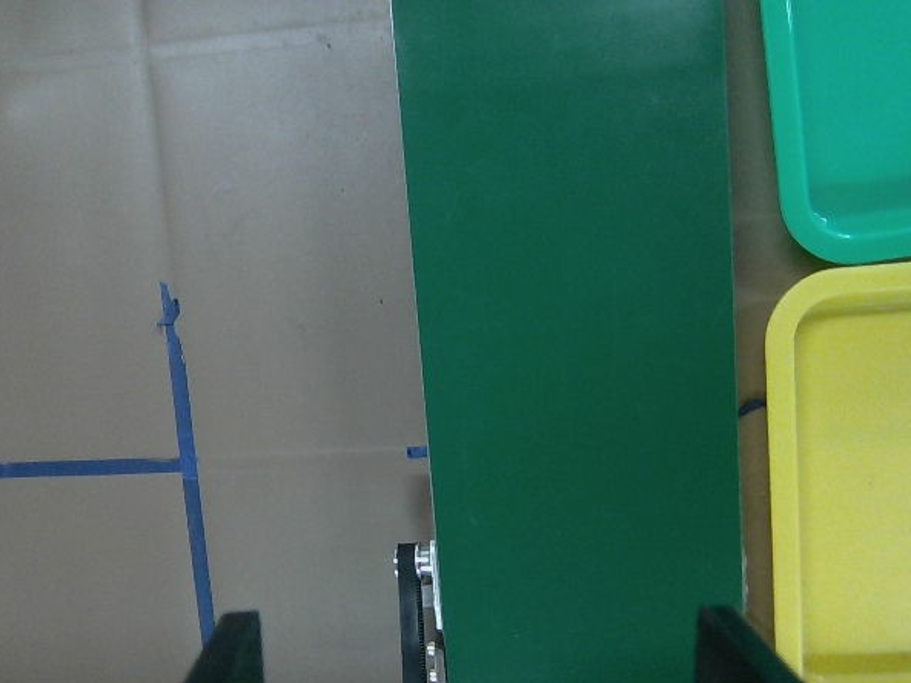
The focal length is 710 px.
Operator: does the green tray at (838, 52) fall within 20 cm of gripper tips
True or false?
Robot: False.
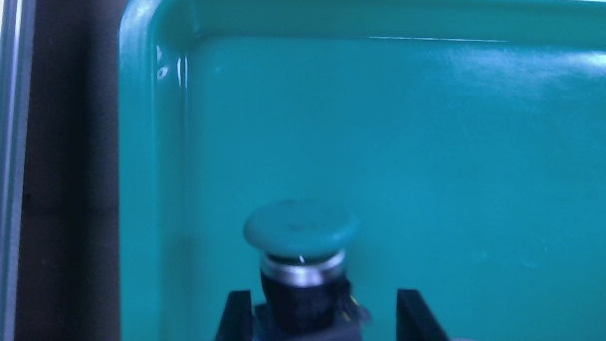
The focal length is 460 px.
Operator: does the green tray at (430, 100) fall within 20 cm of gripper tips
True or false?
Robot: True.
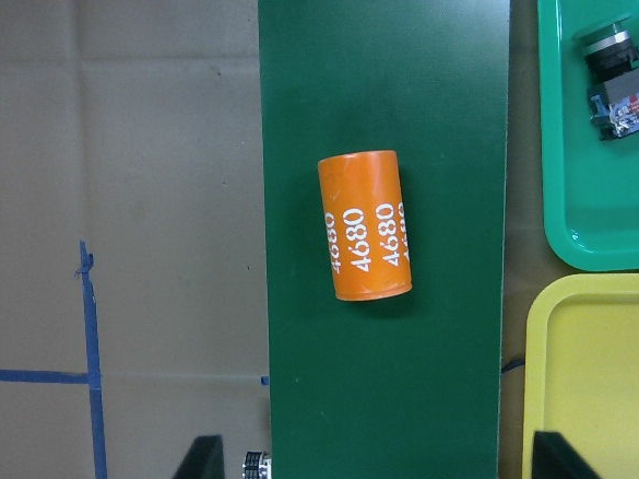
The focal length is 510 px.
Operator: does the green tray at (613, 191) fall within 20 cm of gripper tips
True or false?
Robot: False.
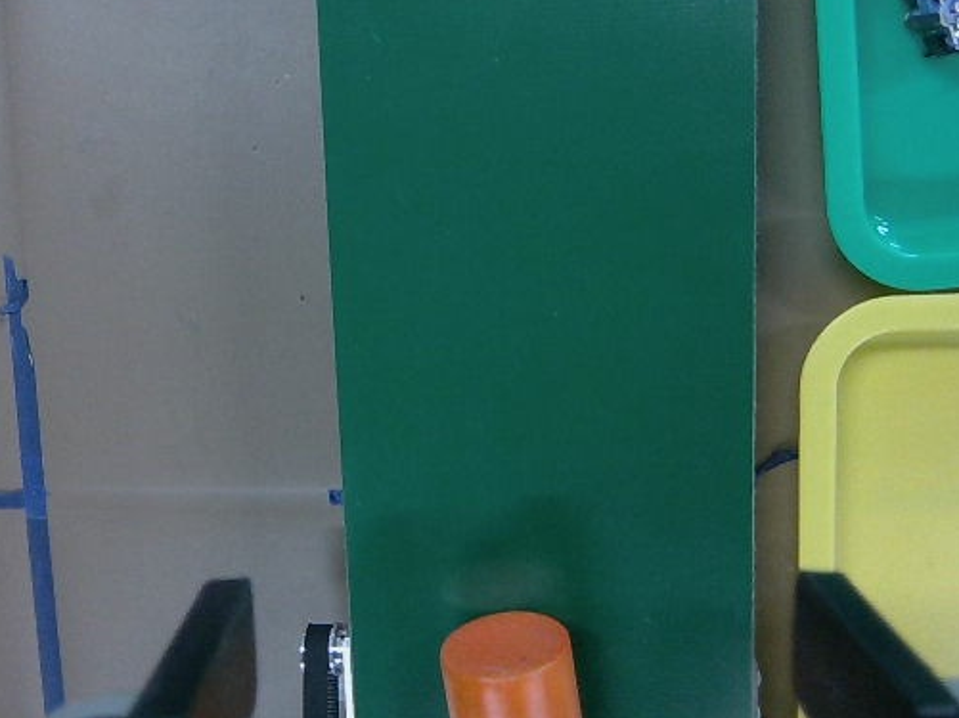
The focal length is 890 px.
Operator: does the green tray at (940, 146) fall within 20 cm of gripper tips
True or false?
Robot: False.
